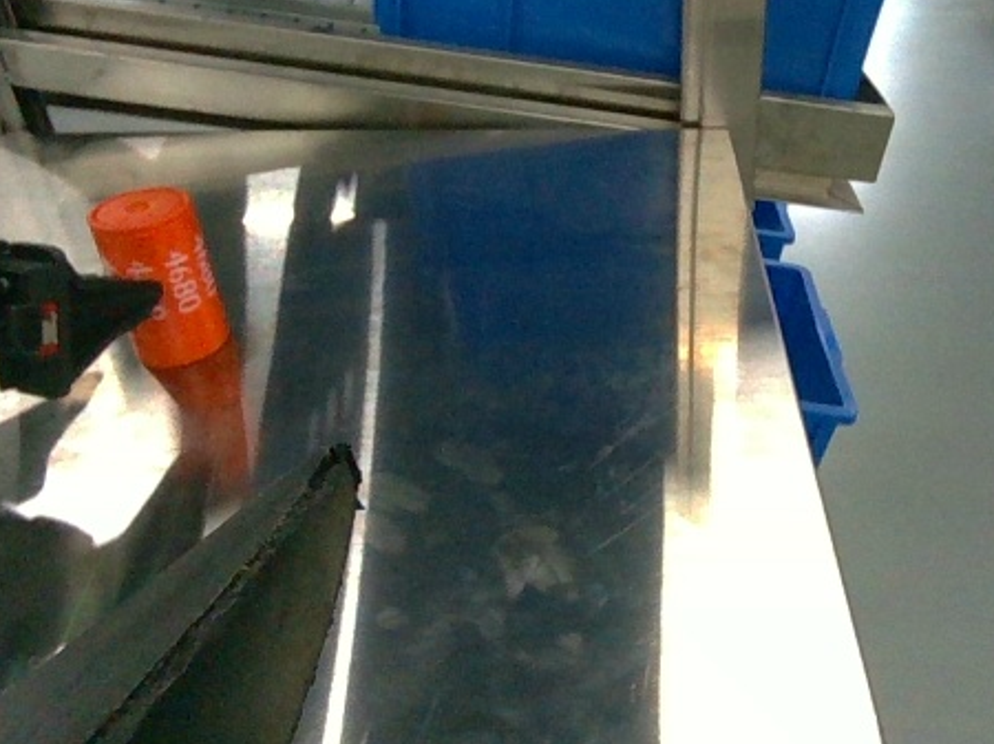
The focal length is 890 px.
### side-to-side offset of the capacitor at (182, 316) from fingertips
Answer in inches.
The horizontal offset in the image from the tool tip to the capacitor at (182, 316) is 9.5 inches to the left.

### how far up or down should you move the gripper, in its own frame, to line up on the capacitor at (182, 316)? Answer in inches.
The up/down move of the end effector in its own frame that lines it up with the capacitor at (182, 316) is 6.9 inches down.

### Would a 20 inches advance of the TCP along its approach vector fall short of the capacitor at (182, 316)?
No

